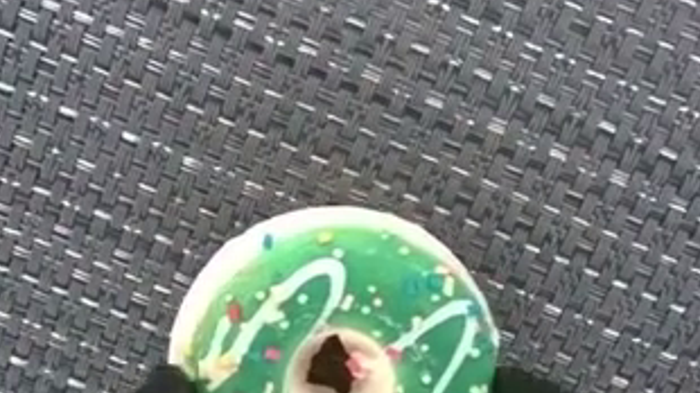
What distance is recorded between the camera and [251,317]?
95mm

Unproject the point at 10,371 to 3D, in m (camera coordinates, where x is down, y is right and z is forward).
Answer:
(0.029, -0.056, 0.114)

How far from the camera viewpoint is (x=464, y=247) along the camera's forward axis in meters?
0.115

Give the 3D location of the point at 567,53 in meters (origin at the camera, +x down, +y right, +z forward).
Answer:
(-0.020, 0.031, 0.113)

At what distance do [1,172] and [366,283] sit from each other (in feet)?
0.196

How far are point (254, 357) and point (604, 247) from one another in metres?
0.057

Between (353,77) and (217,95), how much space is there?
0.020 meters

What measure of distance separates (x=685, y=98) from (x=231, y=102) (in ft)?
0.219

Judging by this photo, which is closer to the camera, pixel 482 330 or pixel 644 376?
pixel 482 330

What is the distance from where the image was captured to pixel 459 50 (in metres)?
0.112

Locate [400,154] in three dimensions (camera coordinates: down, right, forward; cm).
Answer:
(-0.6, 0.7, 11.3)

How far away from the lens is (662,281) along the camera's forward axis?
0.386ft

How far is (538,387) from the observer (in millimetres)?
99

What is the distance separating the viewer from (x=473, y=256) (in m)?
0.115

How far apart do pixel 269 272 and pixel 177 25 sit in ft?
0.133

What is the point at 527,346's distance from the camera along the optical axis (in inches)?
4.63

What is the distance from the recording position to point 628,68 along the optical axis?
0.114m

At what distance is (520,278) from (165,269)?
2.18 inches

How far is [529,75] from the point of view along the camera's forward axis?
0.370ft
